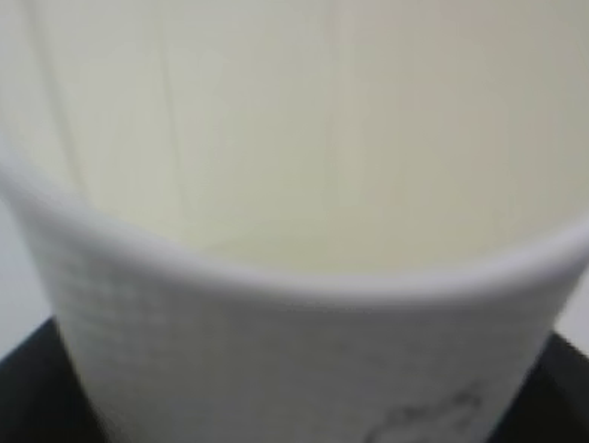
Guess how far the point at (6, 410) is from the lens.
Maybe 9 cm.
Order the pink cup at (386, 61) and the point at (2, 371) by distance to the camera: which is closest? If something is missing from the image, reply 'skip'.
skip
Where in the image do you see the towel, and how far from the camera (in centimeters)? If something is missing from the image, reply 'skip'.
skip
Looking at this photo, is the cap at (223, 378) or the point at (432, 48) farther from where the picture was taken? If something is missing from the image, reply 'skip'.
skip
